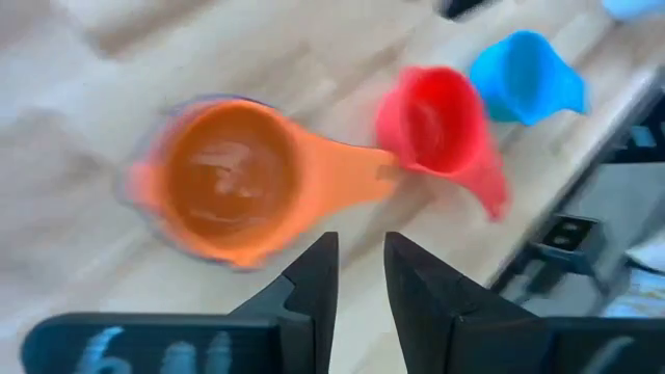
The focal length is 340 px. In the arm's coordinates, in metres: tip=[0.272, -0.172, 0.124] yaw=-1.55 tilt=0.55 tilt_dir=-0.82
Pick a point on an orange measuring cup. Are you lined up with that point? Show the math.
Orange measuring cup: pixel (239, 178)
Going straight down, the gripper lands at: (293, 226)
Offset right in the picture ≈ -0.022 m
Offset up in the picture ≈ 0.027 m
Picture right, in the arm's axes = (cos(yaw), sin(yaw)) = (cos(-1.55), sin(-1.55)) = (0.021, -1.000)
Picture up, in the arm's axes = (-sin(yaw), cos(yaw)) = (1.000, 0.021)
Move = offset right * picture right + offset up * picture up = -0.022 * (0.021, -1.000) + 0.027 * (1.000, 0.021) = (0.027, 0.023) m
Goal = tip + move = (0.272, -0.172) + (0.027, 0.023) = (0.299, -0.149) m
Distance to move = sqrt(0.027^2 + 0.023^2) = 0.035 m
Lined up (within 0.02 m)? 0.035 >= 0.02, so no
